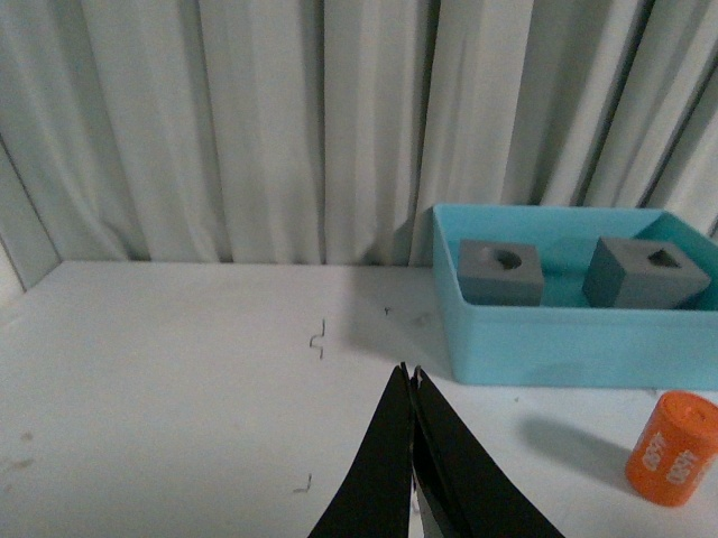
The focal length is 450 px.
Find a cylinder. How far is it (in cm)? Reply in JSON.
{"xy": [672, 448], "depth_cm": 32.4}
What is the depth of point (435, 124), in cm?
52.2
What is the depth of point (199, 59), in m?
0.499
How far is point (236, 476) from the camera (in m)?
0.371
